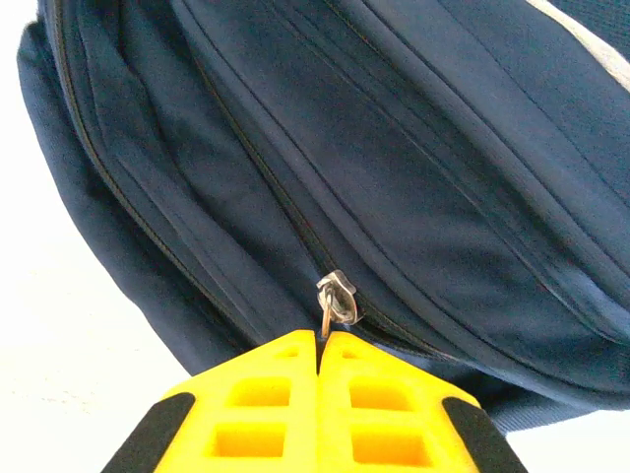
[request] From the camera's point of view, is the spot at column 31, row 297 or the spot at column 317, row 107 farther away?
[reply] spot at column 31, row 297
[request] Say whether the spot at column 116, row 374 is located less than 0.1 m from the camera that shot this. Return a boolean.
[reply] false
[request] If I'm looking through this camera, how far away is the spot at column 306, row 414 (m)? Digits only.
[reply] 0.061
[request] Estimate how far the spot at column 116, row 374 lies from the spot at column 317, row 107 in the physical scene. In m, please. Digits only.
[reply] 0.159
[request] Please tell me the depth of the spot at column 455, row 402 as seen from the camera. In m, please. Digits only.
[reply] 0.063
[request] Give me the range from the camera to the spot at column 398, row 54. In m, please. Digits only.
[reply] 0.093
